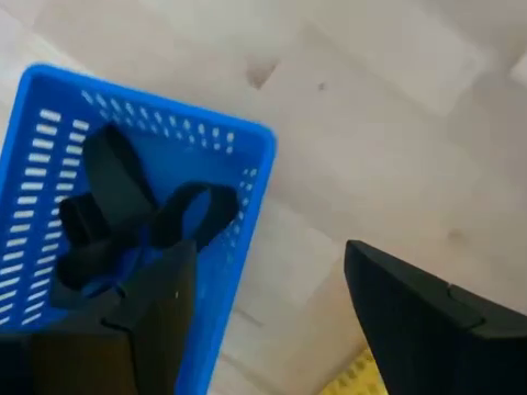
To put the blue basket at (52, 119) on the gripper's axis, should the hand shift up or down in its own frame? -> up
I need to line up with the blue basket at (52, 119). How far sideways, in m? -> left 0.102
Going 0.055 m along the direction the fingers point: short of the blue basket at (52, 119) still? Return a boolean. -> True
